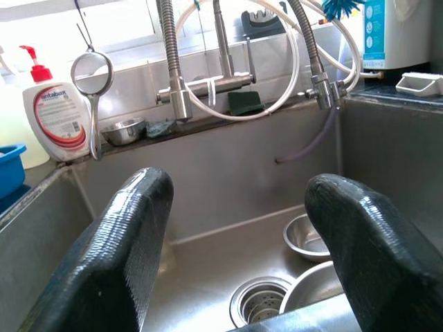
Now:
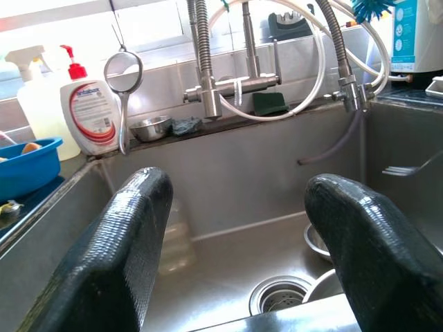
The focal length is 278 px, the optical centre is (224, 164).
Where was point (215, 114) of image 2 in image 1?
[185, 115]
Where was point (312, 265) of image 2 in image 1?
[292, 265]
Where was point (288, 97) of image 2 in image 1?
[263, 96]
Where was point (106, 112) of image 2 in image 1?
[75, 116]
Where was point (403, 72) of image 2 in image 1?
[375, 68]
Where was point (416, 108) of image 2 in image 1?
[387, 104]
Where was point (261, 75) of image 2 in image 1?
[236, 74]
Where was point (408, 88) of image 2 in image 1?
[379, 85]
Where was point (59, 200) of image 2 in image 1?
[22, 211]
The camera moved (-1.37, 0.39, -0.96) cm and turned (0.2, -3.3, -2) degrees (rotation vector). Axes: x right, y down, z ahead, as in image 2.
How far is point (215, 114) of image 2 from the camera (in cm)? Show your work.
In image 1: (185, 115)
Lens distortion: small
Corrected for the turn = (185, 115) rotated by (-0.2, 3.3, 2) degrees = (203, 115)
Disparity in x = 203 - 215 = -12 px
Pixels from centre = 203 - 224 = -21 px
Depth = (focal length * move right - pixels from centre * move ahead) / disparity = (278 * (-1.37) - (-21) * (-0.96)) / (-12) = (-380.86 - 20.16) / (-12) = -401.02 / (-12) = 33.4 cm
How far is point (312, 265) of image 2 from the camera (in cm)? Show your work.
In image 1: (292, 265)
Lens distortion: small
Corrected for the turn = (292, 265) rotated by (-0.2, 3.3, 2) degrees = (306, 270)
Disparity in x = 306 - 312 = -6 px, too small to triangulate
Estimated depth ≈ 46.9 cm
